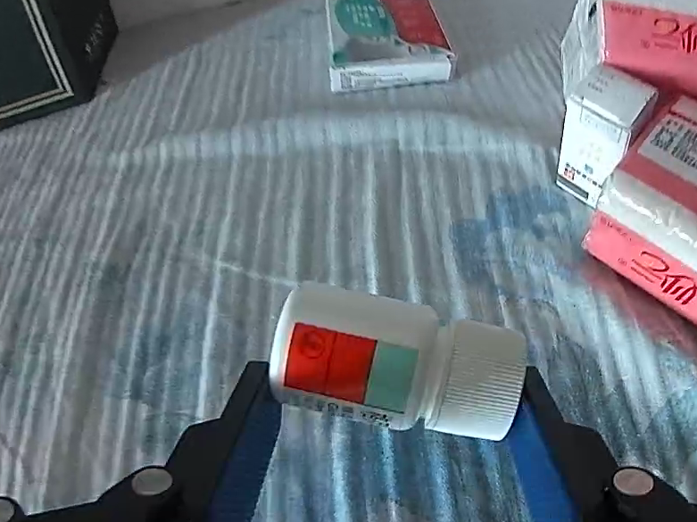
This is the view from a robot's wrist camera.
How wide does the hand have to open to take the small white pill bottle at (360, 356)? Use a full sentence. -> The true width of the small white pill bottle at (360, 356) is 2.5cm.
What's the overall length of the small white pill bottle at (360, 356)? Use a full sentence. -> Based on the photo, the length of the small white pill bottle at (360, 356) is estimated at 4.9cm.
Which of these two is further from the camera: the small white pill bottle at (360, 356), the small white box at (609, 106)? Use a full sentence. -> Depth comparison of the small white pill bottle at (360, 356) and the small white box at (609, 106): the farther is the small white box.
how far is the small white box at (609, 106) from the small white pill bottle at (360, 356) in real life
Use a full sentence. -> The direct distance between the small white pill bottle at (360, 356) and the small white box at (609, 106) works out to 15.5cm.
